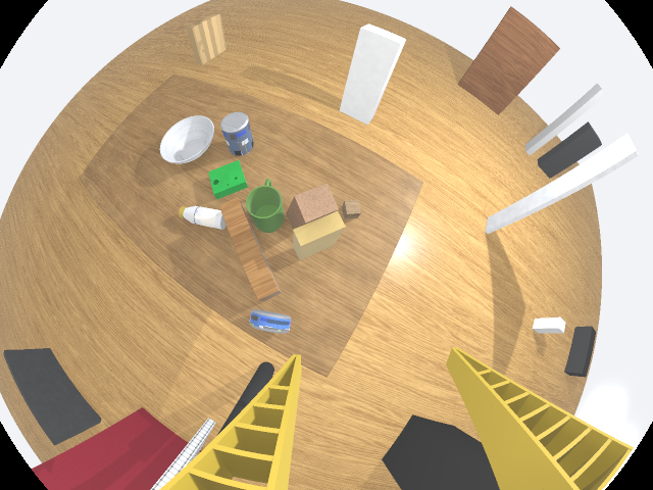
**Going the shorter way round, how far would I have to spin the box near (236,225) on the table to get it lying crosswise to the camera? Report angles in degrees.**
62

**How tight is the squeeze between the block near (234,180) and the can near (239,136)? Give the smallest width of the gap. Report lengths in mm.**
34

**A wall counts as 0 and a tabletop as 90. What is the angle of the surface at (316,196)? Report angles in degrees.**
75

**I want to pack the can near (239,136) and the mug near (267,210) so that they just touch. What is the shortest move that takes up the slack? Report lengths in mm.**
143

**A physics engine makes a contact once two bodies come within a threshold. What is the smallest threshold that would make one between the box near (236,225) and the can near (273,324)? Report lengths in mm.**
21

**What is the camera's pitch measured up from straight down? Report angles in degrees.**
16

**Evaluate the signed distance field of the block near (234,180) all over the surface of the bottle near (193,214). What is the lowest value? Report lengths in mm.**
36

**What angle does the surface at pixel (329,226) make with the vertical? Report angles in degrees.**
89

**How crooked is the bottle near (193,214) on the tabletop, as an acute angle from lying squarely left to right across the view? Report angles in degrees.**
10

